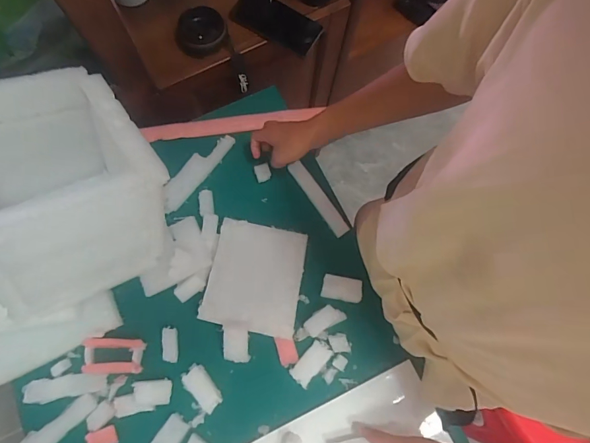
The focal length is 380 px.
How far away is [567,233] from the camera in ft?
0.733

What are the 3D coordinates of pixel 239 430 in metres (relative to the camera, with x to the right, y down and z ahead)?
(-0.086, 0.313, 0.594)

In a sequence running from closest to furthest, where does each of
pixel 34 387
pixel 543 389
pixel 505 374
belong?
1. pixel 543 389
2. pixel 505 374
3. pixel 34 387

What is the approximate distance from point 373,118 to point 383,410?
0.436 meters

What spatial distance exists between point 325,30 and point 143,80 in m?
0.360

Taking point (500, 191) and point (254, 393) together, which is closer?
point (500, 191)

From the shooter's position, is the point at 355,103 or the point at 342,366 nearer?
the point at 355,103

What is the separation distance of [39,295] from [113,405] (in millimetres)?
213

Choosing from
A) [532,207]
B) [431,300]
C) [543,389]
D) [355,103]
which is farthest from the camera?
[355,103]

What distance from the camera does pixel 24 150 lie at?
1.641ft

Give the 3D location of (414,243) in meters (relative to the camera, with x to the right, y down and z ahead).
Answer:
(0.118, 0.021, 0.389)

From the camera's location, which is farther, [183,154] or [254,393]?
[183,154]

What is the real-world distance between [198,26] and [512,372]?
2.211 feet

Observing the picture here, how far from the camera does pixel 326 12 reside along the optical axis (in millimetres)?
702

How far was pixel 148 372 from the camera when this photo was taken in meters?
0.598

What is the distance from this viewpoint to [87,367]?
0.578 meters

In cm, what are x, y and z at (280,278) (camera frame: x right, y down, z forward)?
(-2.4, 9.0, 62.4)

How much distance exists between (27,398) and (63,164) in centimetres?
34.7

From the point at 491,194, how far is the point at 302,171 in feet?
1.359

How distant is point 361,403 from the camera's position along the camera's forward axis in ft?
2.008

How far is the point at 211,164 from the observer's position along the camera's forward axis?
671 mm

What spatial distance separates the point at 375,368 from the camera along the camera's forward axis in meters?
0.620

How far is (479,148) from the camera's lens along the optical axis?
262 mm
